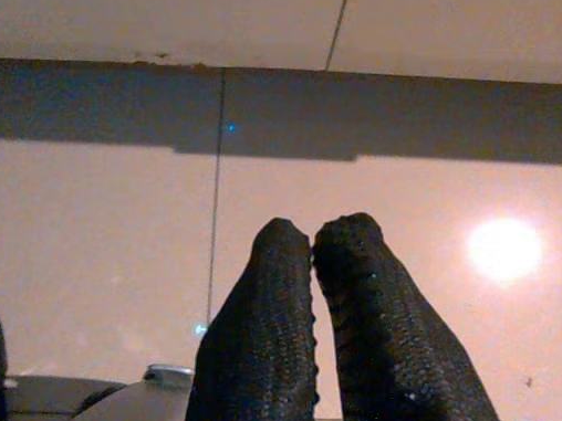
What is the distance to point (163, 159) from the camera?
66.2 cm

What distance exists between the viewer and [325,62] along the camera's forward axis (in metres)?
0.631

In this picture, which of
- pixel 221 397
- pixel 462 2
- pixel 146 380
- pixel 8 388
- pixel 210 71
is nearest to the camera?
pixel 221 397

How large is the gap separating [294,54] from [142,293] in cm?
39.3

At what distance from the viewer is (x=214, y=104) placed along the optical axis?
2.223 ft

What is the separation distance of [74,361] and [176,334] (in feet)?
0.451

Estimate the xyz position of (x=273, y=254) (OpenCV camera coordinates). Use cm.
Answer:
(-0.1, 0.8, 7.9)

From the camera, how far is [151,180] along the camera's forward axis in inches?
25.85

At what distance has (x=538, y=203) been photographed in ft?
2.221

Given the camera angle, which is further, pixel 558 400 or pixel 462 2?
pixel 558 400

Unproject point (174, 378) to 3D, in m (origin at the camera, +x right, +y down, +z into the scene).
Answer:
(-0.069, 0.108, 0.288)

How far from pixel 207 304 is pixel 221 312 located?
56.8 cm

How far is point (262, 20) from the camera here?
542mm

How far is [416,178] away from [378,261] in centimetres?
62.4

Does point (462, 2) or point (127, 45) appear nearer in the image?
point (462, 2)

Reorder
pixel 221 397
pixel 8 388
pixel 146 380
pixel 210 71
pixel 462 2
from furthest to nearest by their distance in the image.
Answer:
1. pixel 210 71
2. pixel 8 388
3. pixel 462 2
4. pixel 146 380
5. pixel 221 397

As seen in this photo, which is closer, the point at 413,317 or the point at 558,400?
the point at 413,317

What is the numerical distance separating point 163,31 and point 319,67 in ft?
0.728

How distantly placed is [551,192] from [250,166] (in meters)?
0.466

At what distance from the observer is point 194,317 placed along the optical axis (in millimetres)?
615

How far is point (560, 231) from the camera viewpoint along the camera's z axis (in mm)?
671

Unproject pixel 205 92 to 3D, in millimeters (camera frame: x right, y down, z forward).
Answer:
(-117, -181, 681)

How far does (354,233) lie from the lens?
86 mm
